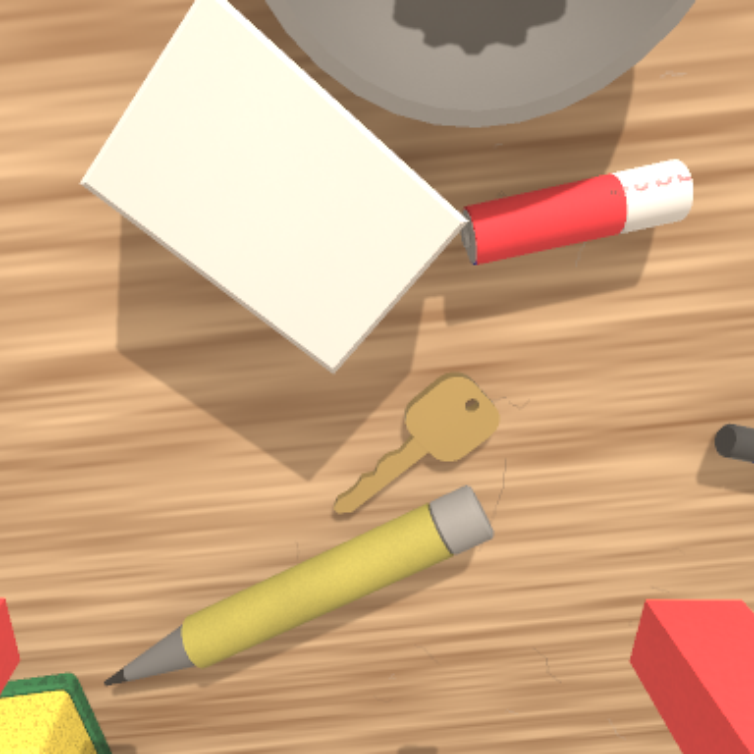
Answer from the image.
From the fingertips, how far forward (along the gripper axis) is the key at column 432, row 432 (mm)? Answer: About 81 millimetres
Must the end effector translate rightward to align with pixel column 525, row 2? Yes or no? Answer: Yes
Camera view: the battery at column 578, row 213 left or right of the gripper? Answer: Right
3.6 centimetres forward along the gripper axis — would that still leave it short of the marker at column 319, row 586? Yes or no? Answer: Yes
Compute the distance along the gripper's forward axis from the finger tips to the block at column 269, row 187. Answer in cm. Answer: About 5.4 centimetres
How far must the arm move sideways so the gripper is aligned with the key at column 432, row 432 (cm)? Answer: Right: 3.0 centimetres
